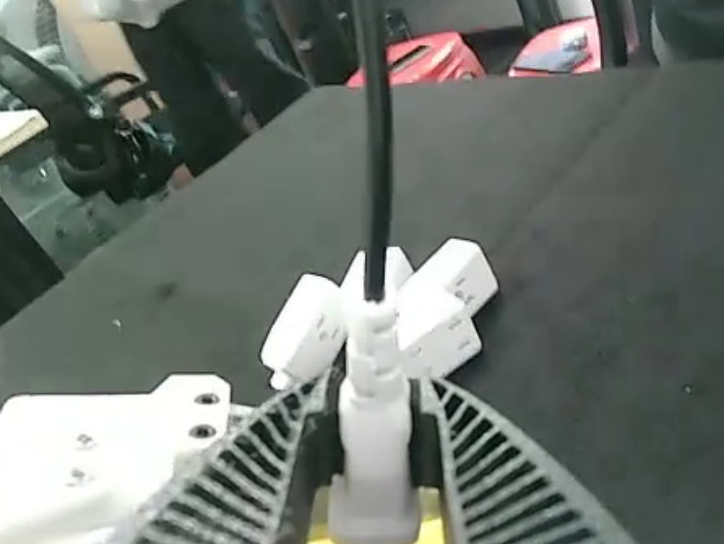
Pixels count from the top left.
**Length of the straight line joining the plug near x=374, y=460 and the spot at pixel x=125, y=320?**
Roughly 42.0 centimetres

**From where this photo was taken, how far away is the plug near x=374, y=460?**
Roughly 11.7 centimetres

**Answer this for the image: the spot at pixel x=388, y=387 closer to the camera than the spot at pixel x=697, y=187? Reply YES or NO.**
YES

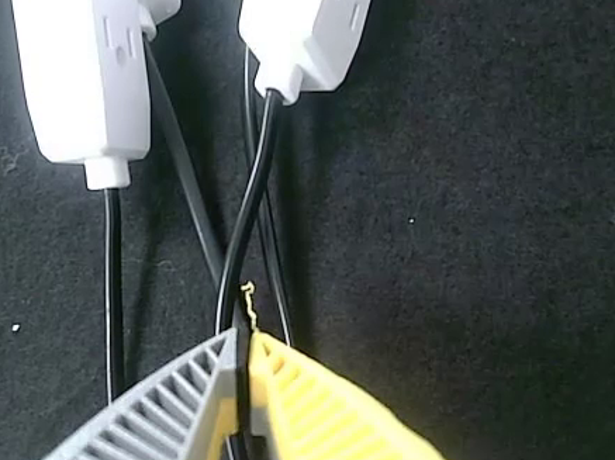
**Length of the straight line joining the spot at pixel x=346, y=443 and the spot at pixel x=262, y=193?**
Roughly 7.4 centimetres

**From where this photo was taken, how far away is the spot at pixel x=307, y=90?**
Roughly 15.6 centimetres

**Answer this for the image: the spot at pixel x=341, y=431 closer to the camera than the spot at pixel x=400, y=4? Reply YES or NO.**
YES

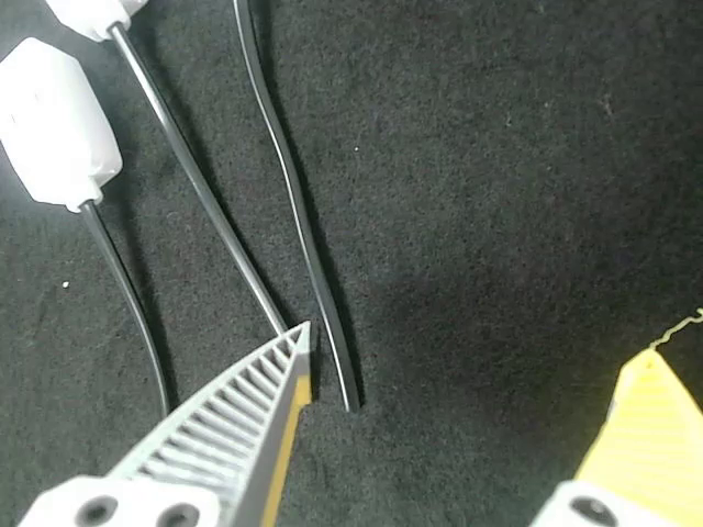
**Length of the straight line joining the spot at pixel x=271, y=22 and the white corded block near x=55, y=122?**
Roughly 7.3 centimetres

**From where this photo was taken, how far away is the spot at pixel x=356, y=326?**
Roughly 14.6 centimetres

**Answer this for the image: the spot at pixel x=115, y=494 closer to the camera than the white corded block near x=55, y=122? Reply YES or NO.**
YES

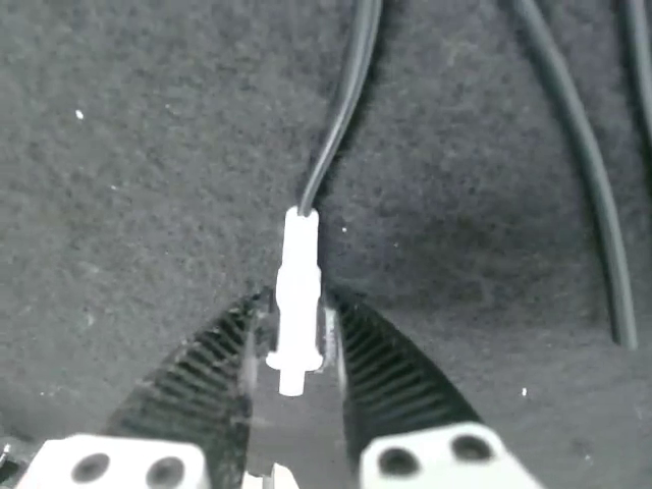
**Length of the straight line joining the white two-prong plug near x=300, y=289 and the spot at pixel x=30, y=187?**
Roughly 7.2 centimetres

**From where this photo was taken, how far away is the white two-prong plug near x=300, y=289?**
Roughly 11.2 centimetres

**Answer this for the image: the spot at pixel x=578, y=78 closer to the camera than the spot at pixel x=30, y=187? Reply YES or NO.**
YES

